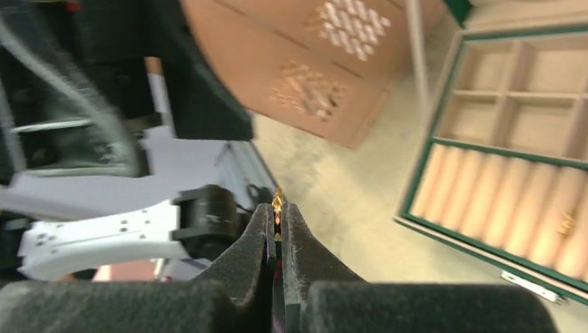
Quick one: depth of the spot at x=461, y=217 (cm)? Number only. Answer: 29.0
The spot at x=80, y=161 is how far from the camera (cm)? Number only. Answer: 18.4
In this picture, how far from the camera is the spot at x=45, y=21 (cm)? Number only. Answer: 19.8
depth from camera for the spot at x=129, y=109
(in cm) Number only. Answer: 24.4
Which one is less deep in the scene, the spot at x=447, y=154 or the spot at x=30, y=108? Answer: spot at x=30, y=108
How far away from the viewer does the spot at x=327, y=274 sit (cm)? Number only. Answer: 8.1
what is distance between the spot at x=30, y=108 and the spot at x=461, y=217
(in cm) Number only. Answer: 27.9
